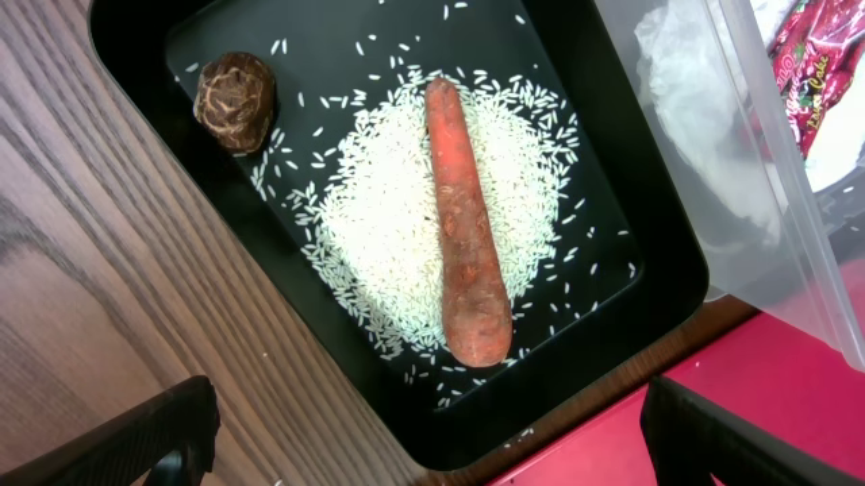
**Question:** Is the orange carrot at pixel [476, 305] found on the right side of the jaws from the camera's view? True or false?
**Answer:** True

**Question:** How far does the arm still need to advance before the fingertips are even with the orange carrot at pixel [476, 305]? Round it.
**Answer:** Approximately 0.11 m

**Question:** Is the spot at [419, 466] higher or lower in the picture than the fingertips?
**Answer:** Lower

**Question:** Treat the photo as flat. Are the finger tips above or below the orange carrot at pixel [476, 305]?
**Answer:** Below

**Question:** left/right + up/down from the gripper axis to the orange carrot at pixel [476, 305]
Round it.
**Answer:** Right: 0.02 m, down: 0.05 m

